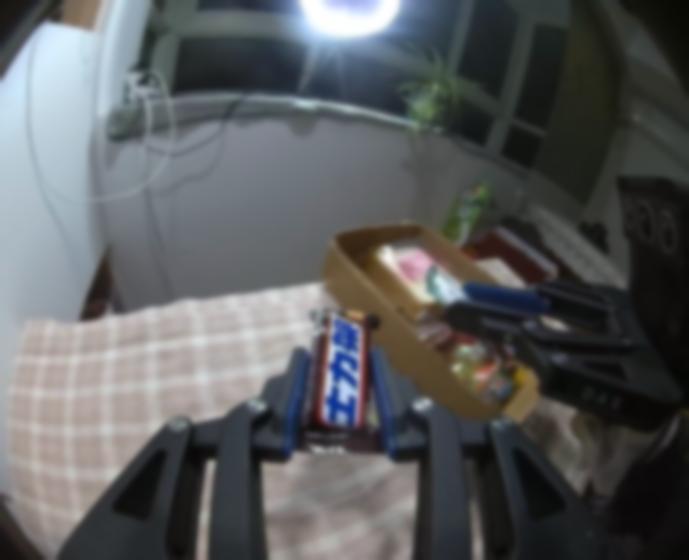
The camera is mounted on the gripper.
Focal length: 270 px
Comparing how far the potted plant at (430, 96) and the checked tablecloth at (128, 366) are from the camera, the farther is the potted plant.
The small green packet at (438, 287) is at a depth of 0.154 m.
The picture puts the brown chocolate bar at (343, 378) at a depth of 0.109 m.
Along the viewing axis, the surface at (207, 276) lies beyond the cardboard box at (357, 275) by 0.420 m.
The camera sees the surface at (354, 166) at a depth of 0.635 m.
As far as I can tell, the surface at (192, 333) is 0.215 m from the camera.
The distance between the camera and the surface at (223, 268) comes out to 0.663 m.
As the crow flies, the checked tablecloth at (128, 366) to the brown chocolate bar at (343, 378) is 0.198 m.
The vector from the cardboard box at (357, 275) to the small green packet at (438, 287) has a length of 0.092 m.
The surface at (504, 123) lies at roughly 1.514 m from the camera.
